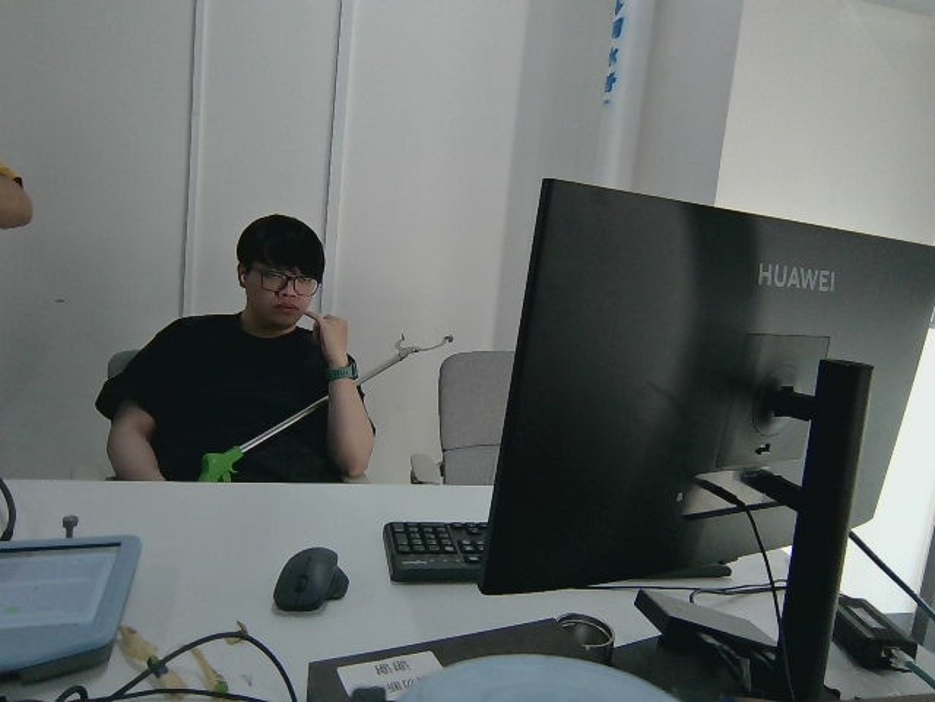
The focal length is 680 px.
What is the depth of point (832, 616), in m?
0.553
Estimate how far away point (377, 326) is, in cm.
229.9
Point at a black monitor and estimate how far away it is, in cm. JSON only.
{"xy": [687, 397], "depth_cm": 55.0}
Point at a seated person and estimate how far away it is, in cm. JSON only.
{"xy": [262, 380], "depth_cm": 146.8}
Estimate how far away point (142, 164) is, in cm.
204.9
